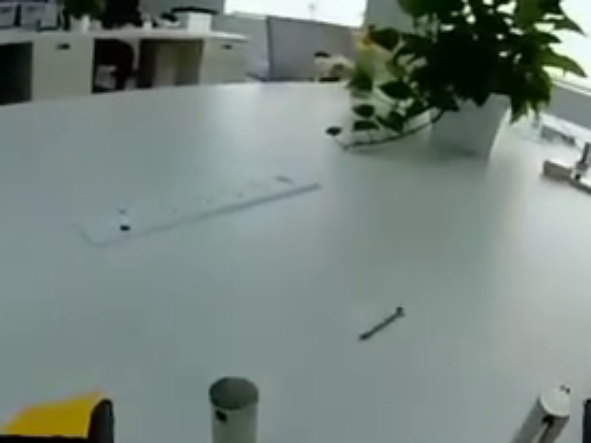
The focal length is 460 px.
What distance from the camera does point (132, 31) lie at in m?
2.892

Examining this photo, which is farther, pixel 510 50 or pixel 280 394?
pixel 510 50

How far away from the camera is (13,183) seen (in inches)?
17.83

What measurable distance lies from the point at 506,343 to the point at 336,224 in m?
0.215

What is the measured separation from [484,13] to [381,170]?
1.331 feet

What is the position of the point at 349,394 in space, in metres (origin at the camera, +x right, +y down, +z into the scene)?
(0.031, 0.104, 0.257)

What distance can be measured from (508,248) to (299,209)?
23.7 cm

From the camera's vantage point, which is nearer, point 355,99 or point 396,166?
point 396,166

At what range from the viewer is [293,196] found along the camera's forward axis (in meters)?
0.519

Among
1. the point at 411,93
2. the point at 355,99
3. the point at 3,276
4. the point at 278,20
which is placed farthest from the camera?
the point at 278,20

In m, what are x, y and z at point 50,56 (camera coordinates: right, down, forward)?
(-1.496, -0.960, 2.324)

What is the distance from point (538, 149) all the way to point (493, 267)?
0.742 meters

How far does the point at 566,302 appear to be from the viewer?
371mm

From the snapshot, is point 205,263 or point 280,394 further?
point 205,263

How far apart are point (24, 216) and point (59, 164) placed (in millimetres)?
150

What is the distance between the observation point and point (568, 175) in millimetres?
769

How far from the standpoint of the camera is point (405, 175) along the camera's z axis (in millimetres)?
651

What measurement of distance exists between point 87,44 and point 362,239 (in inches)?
104.09

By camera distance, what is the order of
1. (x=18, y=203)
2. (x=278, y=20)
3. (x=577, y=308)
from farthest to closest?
1. (x=278, y=20)
2. (x=18, y=203)
3. (x=577, y=308)

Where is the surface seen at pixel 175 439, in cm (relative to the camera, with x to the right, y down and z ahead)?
(-6.4, 11.3, 21.1)

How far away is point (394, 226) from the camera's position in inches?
18.99

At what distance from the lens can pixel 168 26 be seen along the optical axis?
3355 mm

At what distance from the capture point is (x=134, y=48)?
3676mm
